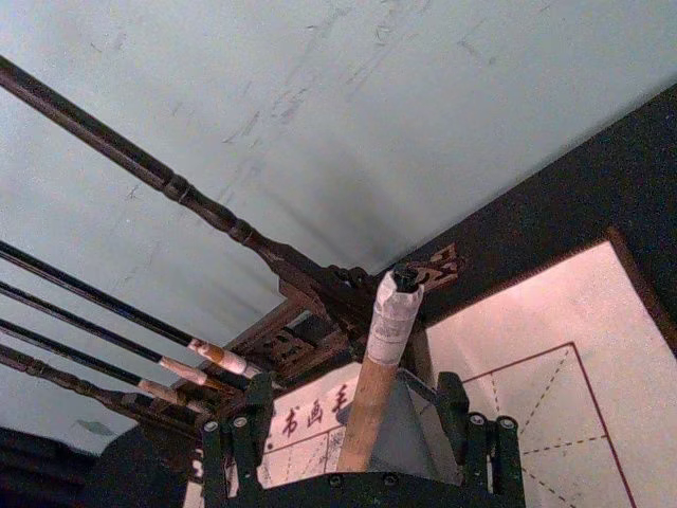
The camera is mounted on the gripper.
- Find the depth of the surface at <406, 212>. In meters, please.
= 0.363
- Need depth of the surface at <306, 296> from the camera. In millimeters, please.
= 261
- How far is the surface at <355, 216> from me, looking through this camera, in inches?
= 14.6
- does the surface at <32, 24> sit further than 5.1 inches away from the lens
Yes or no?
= Yes
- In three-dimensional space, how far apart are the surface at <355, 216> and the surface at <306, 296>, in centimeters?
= 13.0
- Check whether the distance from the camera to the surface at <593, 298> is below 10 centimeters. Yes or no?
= No
